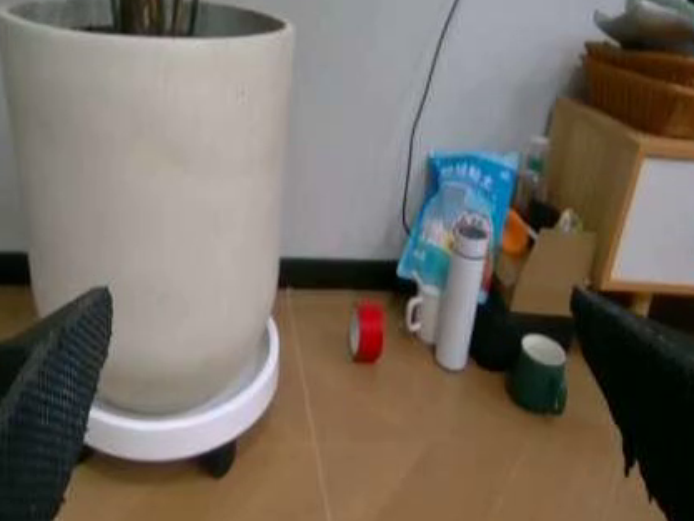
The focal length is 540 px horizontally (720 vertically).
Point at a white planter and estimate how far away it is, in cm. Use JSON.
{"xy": [150, 140], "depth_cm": 63.2}
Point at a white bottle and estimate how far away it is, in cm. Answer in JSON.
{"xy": [473, 240], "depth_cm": 103.6}
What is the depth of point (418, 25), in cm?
116.0
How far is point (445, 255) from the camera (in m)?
1.15
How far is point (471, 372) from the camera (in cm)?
112.8
